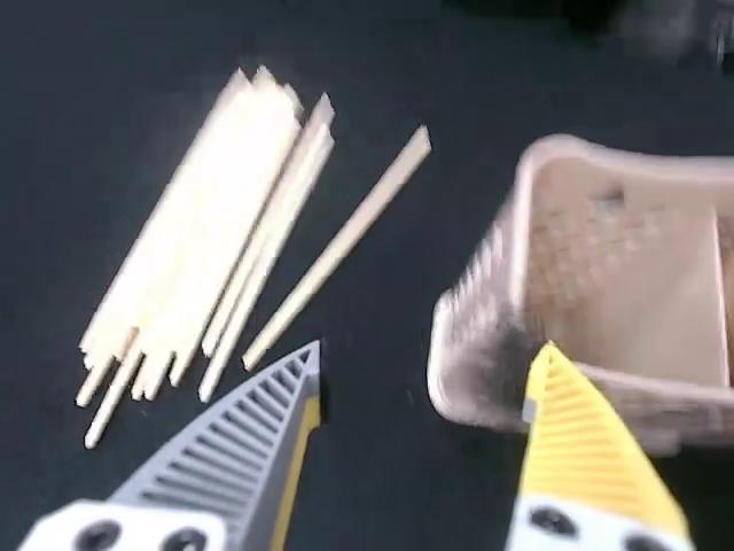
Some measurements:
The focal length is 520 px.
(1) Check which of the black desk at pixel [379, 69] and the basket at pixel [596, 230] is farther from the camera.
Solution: black desk
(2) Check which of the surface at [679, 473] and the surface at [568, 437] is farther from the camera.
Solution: surface at [679, 473]
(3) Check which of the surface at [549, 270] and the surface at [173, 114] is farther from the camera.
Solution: surface at [173, 114]
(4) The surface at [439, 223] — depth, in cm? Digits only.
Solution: 33.0
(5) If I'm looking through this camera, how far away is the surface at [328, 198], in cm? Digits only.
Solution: 33.4
